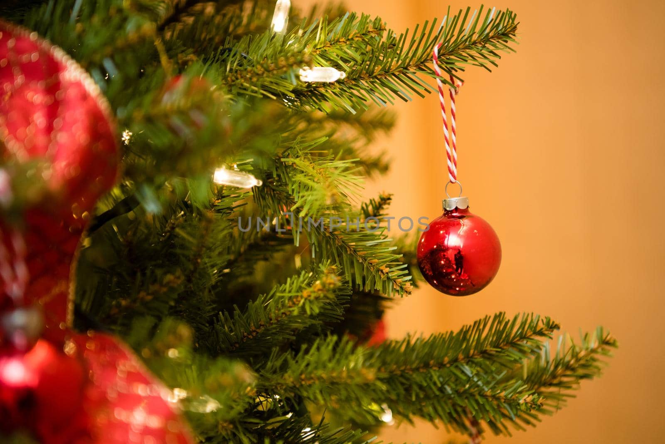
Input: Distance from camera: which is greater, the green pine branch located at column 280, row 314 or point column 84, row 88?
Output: Probably the green pine branch located at column 280, row 314.
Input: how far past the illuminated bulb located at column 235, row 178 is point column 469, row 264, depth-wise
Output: My estimate is 6.2 cm.
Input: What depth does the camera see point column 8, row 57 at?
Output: Roughly 14.7 cm from the viewpoint.
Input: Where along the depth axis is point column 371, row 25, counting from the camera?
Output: Close to 24.1 cm.
